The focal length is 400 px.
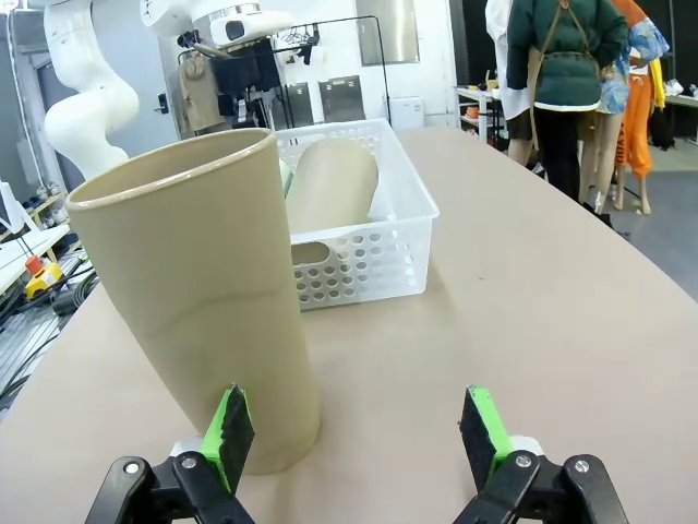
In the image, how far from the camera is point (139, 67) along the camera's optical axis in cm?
301.6

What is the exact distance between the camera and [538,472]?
0.284 ft

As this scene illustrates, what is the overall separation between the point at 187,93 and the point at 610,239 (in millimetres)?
3759

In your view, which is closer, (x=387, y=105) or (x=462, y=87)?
(x=462, y=87)

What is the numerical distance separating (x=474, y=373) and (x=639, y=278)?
19.1 centimetres

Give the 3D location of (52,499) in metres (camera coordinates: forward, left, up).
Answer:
(0.172, 0.190, -0.141)

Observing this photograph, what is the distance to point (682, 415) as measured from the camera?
167mm

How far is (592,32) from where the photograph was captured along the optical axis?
1.274 metres

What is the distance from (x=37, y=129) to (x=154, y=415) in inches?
143.59

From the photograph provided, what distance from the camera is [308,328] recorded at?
29.7 centimetres

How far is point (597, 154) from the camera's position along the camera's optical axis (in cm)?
173.2

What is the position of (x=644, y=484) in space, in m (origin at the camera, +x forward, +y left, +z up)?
(0.143, -0.150, -0.105)

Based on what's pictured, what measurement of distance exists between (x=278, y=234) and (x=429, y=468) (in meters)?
0.138

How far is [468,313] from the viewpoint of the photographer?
285 millimetres

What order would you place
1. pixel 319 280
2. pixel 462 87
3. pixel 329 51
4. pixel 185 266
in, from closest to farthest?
pixel 185 266, pixel 319 280, pixel 462 87, pixel 329 51

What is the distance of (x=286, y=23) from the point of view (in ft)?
1.230

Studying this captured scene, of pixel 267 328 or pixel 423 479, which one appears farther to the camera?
pixel 423 479

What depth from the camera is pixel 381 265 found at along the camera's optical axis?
11.25 inches

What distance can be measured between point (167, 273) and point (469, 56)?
14.133ft

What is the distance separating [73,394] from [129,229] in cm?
24.6

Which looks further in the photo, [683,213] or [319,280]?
[683,213]

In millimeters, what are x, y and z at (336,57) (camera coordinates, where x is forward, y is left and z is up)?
(3434, 140, 2138)

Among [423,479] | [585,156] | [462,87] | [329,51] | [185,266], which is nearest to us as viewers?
[185,266]
